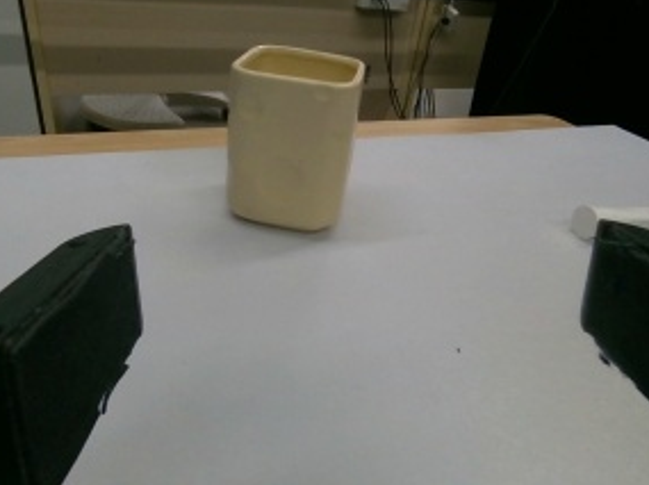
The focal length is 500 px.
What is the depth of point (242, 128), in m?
0.314
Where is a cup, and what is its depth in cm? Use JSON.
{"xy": [294, 137], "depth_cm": 30.9}
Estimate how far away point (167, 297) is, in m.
0.282
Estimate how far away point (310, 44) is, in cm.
153.4
